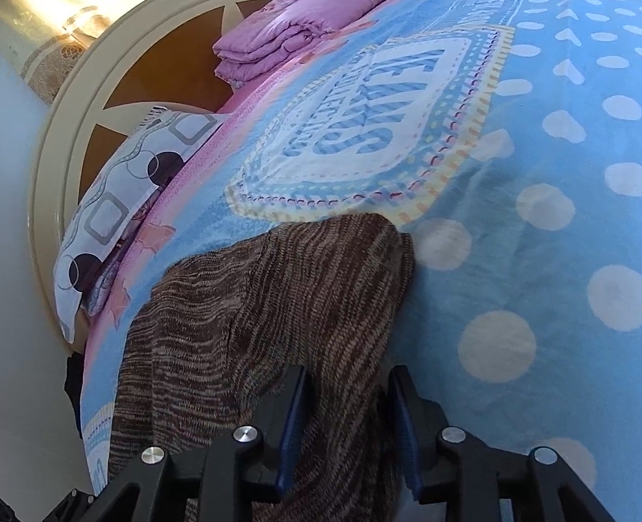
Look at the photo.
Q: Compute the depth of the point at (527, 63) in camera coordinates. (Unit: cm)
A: Around 17.0 cm.
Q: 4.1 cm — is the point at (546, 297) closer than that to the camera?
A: No.
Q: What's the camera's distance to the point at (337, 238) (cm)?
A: 12.5 cm or so.
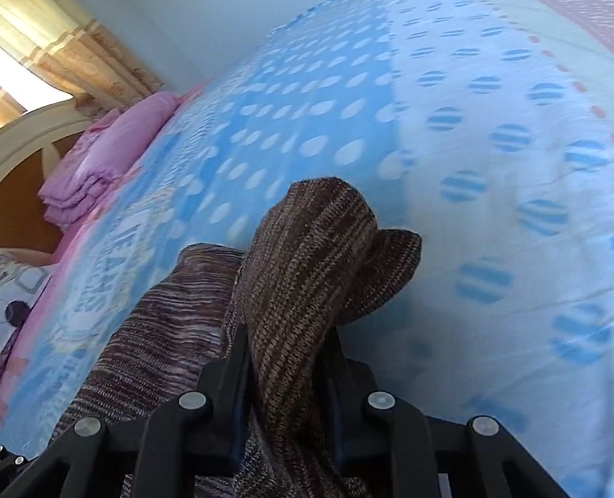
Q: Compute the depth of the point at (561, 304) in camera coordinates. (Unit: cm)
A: Around 12.2 cm.
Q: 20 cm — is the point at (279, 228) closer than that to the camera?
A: Yes.
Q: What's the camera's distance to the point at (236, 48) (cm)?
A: 192.9 cm or so.
